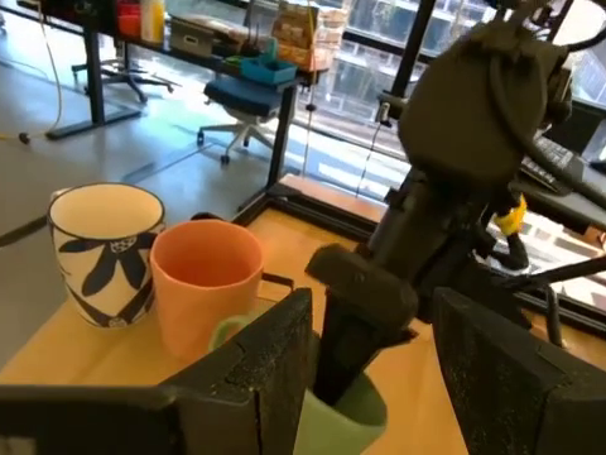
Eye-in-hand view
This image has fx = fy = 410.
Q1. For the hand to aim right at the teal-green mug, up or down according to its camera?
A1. down

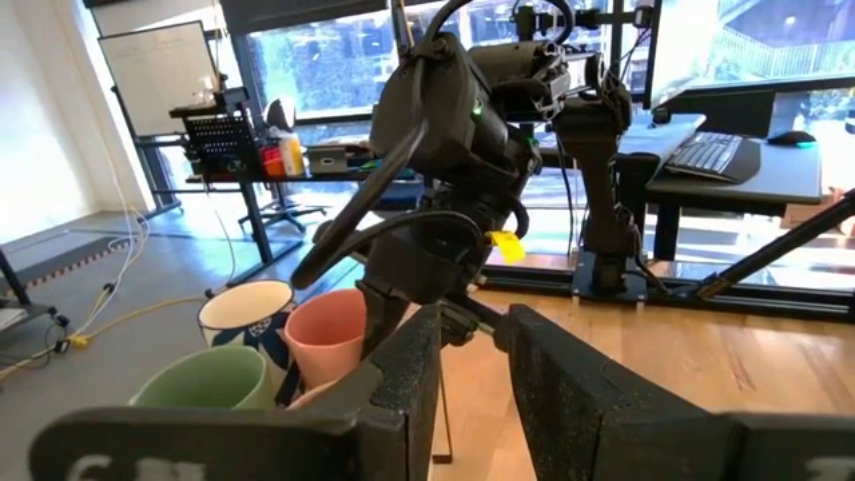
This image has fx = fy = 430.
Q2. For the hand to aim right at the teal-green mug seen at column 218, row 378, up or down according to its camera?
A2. down

